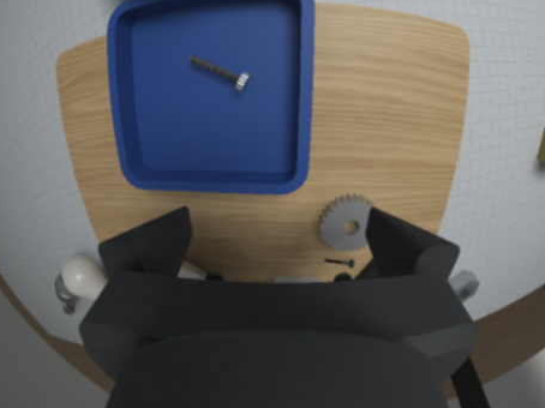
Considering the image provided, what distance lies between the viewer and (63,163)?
17.4 cm

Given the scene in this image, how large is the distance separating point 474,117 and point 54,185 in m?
0.369

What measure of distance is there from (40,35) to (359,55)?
0.262 metres

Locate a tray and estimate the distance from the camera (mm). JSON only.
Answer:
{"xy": [202, 108], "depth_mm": 145}

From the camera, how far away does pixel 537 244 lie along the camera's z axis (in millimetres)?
183

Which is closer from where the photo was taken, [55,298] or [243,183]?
[243,183]

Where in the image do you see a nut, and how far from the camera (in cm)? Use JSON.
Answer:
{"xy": [463, 281], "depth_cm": 19.0}

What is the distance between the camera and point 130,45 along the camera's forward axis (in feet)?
0.403

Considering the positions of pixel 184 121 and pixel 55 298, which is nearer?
pixel 184 121

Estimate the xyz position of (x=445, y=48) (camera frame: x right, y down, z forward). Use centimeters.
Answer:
(11.2, -9.9, 11.4)

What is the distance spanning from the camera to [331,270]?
0.666 feet

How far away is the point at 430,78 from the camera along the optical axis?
126 mm

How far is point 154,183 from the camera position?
0.150m

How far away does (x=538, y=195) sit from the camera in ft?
0.506

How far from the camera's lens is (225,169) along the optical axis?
6.43 inches

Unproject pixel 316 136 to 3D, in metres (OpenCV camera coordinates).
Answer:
(0.027, -0.042, 0.152)

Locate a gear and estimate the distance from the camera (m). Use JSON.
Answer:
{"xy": [339, 216], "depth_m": 0.165}

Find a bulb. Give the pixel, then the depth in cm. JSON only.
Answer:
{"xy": [83, 276], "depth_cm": 19.3}

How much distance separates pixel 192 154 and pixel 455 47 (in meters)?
0.192

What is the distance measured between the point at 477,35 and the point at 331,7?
4.22 inches

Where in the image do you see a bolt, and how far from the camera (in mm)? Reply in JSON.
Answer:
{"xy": [222, 72], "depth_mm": 126}

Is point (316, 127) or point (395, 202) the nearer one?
point (316, 127)
